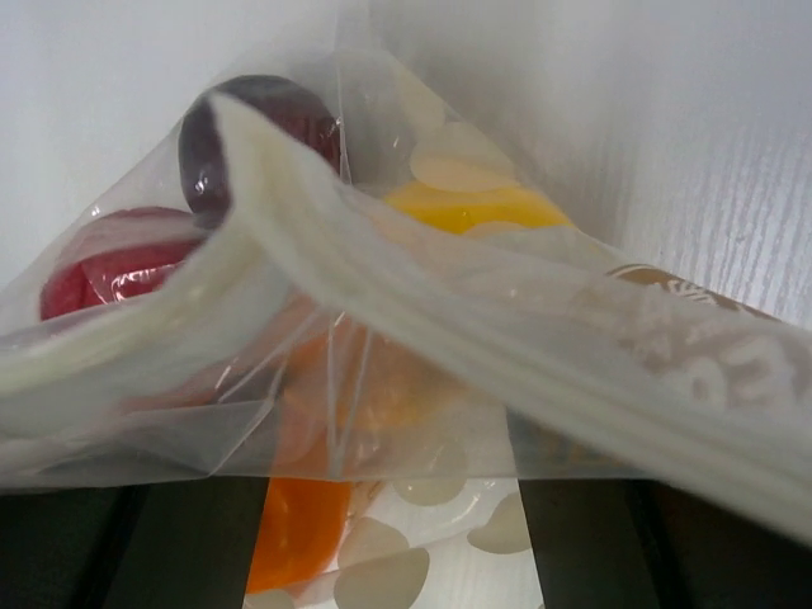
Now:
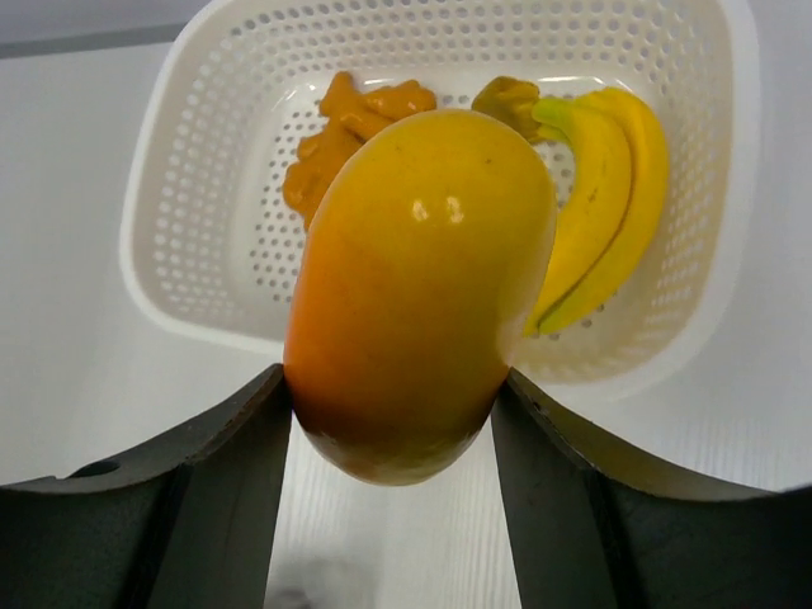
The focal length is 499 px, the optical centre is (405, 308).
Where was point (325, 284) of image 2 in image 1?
moved
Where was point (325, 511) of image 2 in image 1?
out of view
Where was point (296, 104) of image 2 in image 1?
out of view
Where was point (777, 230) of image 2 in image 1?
out of view
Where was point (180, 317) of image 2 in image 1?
out of view
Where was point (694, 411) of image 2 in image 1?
out of view
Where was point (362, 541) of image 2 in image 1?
out of view
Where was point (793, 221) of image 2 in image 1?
out of view
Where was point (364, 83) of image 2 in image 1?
out of view
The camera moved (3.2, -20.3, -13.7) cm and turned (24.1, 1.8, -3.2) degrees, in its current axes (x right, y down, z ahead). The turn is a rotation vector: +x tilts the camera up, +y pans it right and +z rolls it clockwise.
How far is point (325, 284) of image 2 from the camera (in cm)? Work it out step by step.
Same point in image 1: it moved, so can't triangulate
Estimated depth ≈ 10.7 cm
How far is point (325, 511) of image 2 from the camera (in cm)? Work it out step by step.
Same point in image 1: out of view, so can't triangulate
Estimated depth ≈ 33.6 cm
